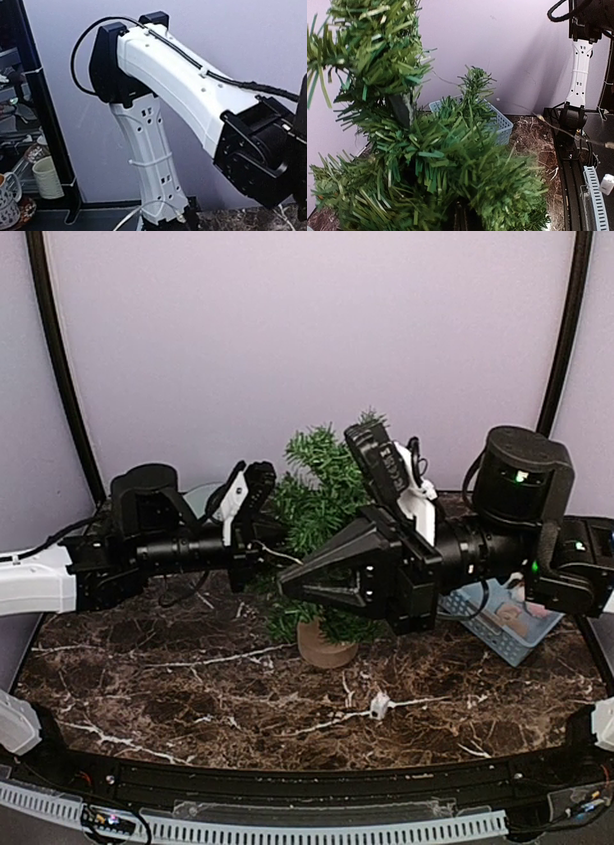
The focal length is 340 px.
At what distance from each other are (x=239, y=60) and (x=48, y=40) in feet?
1.252

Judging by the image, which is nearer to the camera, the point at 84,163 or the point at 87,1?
the point at 87,1

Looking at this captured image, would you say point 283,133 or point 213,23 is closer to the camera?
point 283,133

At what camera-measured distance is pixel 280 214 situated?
0.682 metres

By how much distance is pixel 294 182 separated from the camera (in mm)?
249

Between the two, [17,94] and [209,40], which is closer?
[209,40]

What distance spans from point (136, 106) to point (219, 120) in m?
0.191

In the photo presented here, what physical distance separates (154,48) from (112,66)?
7.7 cm

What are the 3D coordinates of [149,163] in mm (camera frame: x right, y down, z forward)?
(-5, 68, 483)

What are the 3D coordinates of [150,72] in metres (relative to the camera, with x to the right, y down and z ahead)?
(-0.003, -0.047, 0.368)

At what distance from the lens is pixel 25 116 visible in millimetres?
1386

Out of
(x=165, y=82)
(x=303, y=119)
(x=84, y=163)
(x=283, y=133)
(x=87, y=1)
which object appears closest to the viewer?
(x=303, y=119)

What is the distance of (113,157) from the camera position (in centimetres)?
76.0

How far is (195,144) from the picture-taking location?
0.723m

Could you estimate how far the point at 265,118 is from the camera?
0.949 feet

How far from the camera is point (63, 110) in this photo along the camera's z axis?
2.362ft

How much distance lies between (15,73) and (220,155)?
25.78 inches

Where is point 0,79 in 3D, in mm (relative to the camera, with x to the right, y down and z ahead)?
(-378, -94, 784)

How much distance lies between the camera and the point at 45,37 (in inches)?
25.79

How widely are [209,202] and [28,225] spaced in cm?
44.4

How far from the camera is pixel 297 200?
0.821ft

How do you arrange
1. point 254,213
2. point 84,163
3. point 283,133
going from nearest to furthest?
1. point 283,133
2. point 254,213
3. point 84,163

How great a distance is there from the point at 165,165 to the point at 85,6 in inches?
13.51
